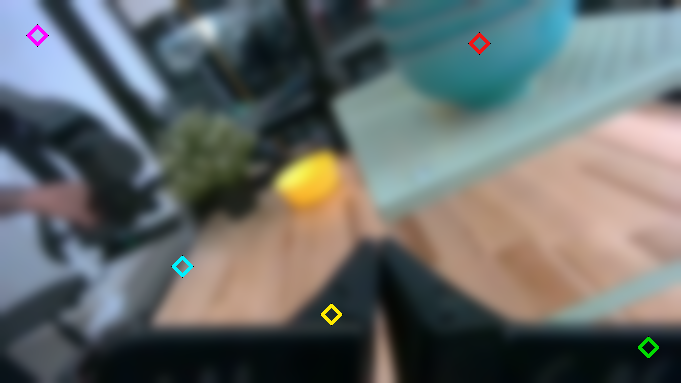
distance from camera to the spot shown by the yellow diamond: 0.060 meters
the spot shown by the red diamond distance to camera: 0.172 meters
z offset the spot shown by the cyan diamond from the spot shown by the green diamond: 0.587 meters
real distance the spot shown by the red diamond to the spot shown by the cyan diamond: 0.616 meters
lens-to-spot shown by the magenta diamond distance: 2.179 meters
